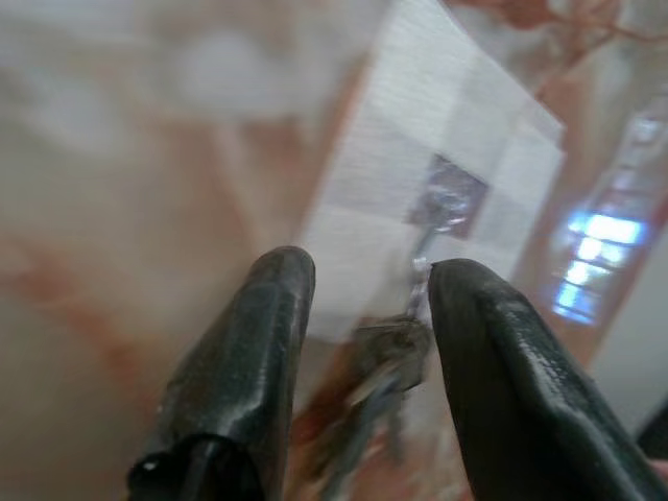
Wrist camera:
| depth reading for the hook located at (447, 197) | 14.5 cm |
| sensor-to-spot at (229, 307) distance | 8.0 cm |
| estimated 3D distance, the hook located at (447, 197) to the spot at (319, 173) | 5.1 cm |
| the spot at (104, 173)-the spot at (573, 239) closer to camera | the spot at (104, 173) |
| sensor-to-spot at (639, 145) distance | 19.9 cm |
